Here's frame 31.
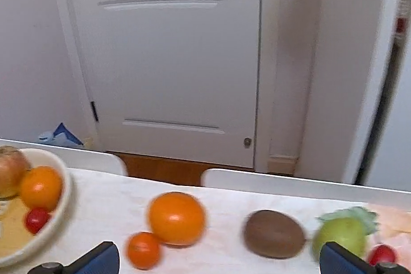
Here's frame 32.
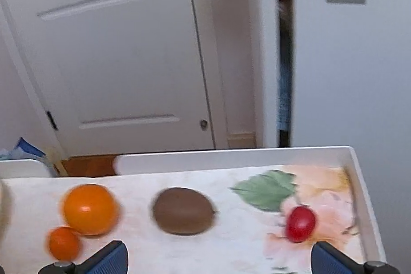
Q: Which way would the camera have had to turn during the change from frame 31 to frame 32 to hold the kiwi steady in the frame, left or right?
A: Left
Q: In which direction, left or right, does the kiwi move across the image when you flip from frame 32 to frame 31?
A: Right
